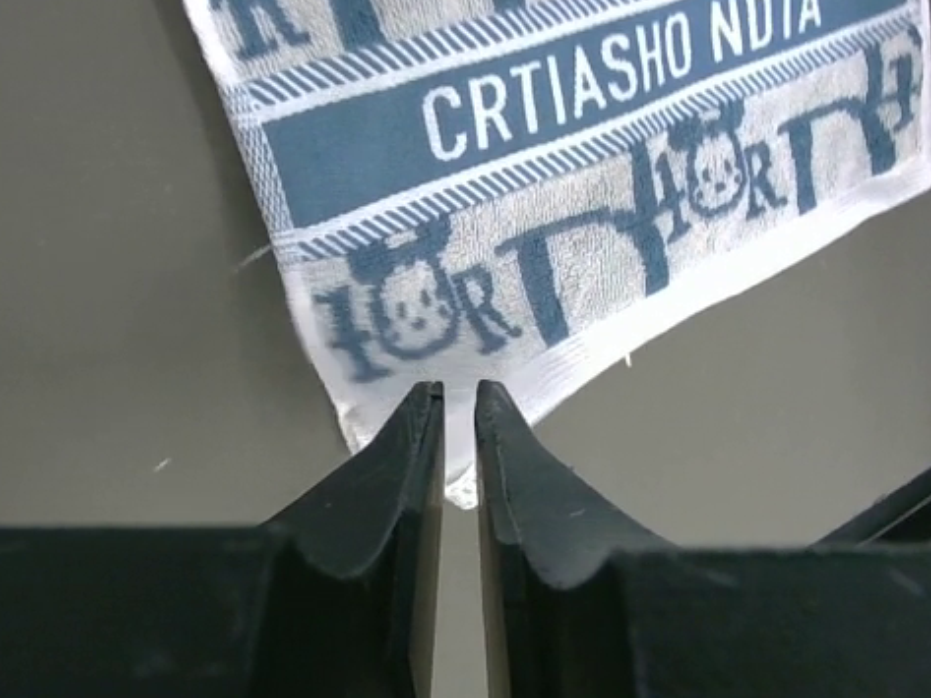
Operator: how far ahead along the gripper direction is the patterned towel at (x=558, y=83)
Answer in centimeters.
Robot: 9.5 centimeters or so.
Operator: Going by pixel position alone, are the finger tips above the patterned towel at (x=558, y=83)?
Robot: Nope.
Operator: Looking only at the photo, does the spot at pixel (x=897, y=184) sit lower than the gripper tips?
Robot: Nope.
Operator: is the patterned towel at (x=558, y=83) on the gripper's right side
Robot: Yep.
